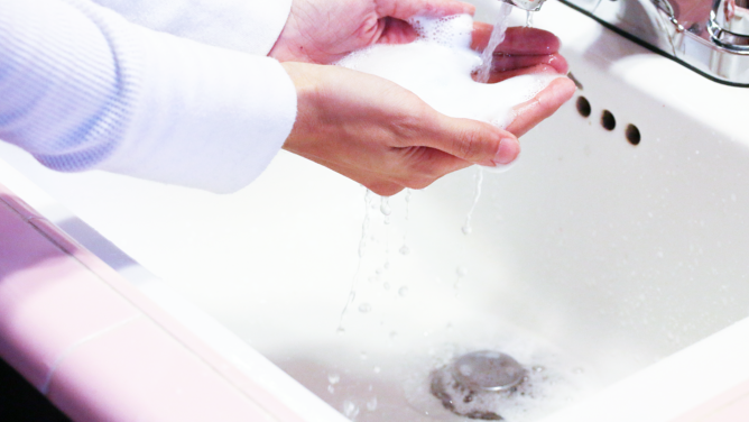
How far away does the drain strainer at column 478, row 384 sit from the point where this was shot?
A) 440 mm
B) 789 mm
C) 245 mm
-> B)
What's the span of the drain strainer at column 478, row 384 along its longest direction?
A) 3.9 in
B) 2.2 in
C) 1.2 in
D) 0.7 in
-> B)
